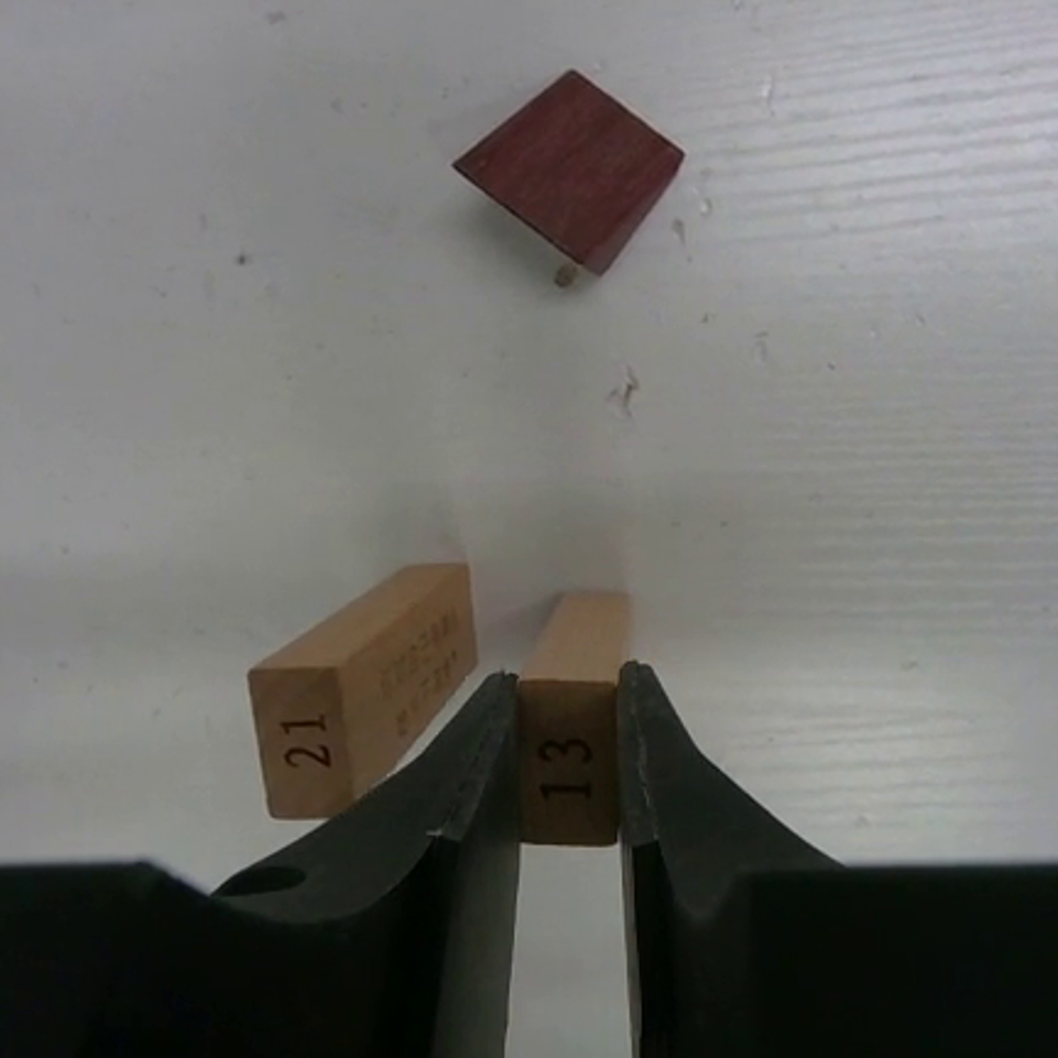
Question: Take the tan block seen at [566, 775] as the reference point: in the frame, is the smaller block seen at [571, 167] up or down from it?
Answer: up

Question: Is the smaller block seen at [571, 167] less than 1 cm in width? Write 1 for yes and 0 for no.
Answer: 0

